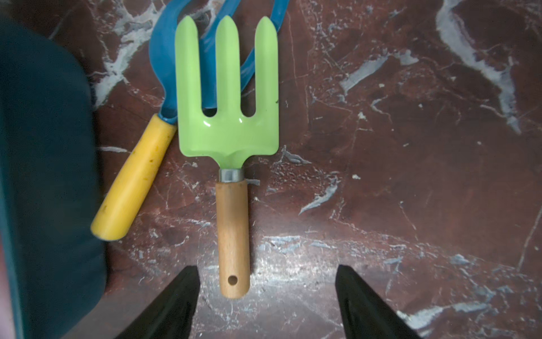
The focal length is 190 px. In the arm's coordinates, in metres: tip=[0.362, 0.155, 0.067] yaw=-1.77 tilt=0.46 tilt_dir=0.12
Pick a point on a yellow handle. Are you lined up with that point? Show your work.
Yellow handle: at (117, 212)
Going straight down, the gripper lands at: (277, 233)
Gap right in the image ~ -0.120 m
Gap up in the image ~ 0.015 m
Image right, in the arm's axes = (cos(yaw), sin(yaw)) = (cos(-1.77), sin(-1.77)) = (-0.198, -0.980)
Image up, in the arm's axes = (-sin(yaw), cos(yaw)) = (0.980, -0.198)
Move = gap right * image right + gap up * image up = -0.120 * (-0.198, -0.980) + 0.015 * (0.980, -0.198) = (0.038, 0.115) m
Goal = tip + move = (0.362, 0.155) + (0.038, 0.115) = (0.400, 0.270) m
Length of the move = sqrt(0.038**2 + 0.115**2) = 0.121 m
Lined up (within 0.02 m)? 0.121 >= 0.02, so no
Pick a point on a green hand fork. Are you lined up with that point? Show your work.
Green hand fork: at (228, 137)
Going straight down, the gripper lands at: (277, 233)
Gap right in the image ~ -0.034 m
Gap up in the image ~ 0.069 m
Image right, in the arm's axes = (cos(yaw), sin(yaw)) = (cos(-1.77), sin(-1.77)) = (-0.198, -0.980)
Image up, in the arm's axes = (-sin(yaw), cos(yaw)) = (0.980, -0.198)
Move = gap right * image right + gap up * image up = -0.034 * (-0.198, -0.980) + 0.069 * (0.980, -0.198) = (0.074, 0.020) m
Goal = tip + move = (0.362, 0.155) + (0.074, 0.020) = (0.436, 0.175) m
Length of the move = sqrt(0.074**2 + 0.020**2) = 0.077 m
Lined up (within 0.02 m)? 0.077 >= 0.02, so no
